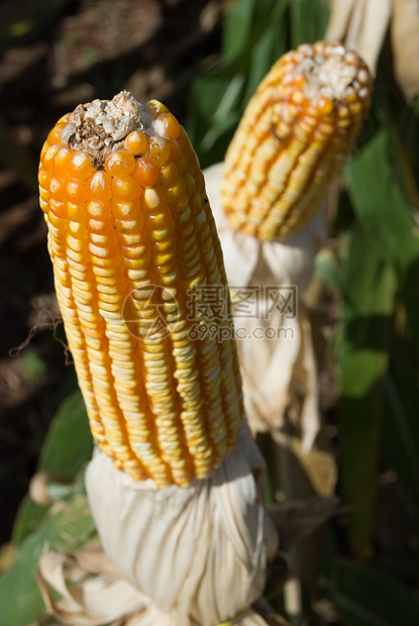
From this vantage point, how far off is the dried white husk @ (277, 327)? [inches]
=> 19.9 inches
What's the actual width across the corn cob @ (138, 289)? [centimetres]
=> 5.5 centimetres
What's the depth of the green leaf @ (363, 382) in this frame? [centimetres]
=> 63.7 centimetres
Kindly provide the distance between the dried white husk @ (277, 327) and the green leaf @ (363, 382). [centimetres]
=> 15.1 centimetres
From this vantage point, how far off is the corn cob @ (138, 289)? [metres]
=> 0.325 metres
